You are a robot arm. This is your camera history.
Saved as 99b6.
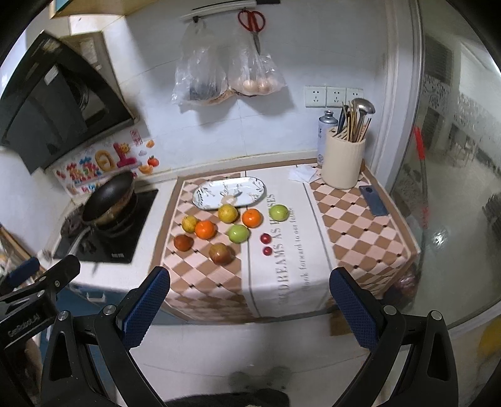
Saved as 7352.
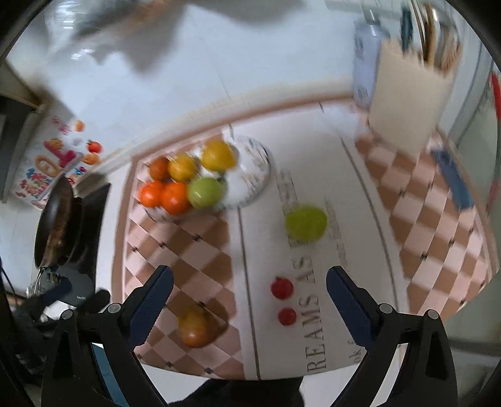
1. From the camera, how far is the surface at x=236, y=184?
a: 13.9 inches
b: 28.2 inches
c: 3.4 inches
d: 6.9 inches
a
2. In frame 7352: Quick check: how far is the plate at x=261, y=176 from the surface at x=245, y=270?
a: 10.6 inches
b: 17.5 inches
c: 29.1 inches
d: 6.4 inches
d
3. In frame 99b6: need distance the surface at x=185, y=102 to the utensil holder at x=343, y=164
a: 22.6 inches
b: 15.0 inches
a
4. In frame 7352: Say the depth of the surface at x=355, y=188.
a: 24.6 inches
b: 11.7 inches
b
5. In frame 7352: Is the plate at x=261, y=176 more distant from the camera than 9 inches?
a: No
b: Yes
b
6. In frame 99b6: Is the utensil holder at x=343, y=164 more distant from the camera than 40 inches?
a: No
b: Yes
a
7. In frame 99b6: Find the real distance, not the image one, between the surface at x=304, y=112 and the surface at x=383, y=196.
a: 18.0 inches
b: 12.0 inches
a
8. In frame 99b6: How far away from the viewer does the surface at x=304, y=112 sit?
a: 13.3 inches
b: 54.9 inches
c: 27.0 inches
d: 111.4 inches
c
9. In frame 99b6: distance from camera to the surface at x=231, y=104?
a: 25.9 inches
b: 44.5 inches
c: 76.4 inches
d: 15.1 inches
a
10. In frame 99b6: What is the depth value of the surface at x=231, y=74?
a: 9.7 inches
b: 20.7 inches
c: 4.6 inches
b
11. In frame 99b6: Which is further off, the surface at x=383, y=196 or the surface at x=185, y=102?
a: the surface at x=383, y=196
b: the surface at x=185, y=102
a
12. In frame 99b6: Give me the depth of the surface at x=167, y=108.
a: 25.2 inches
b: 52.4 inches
a
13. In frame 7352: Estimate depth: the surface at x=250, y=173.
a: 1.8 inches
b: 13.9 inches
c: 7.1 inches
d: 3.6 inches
b
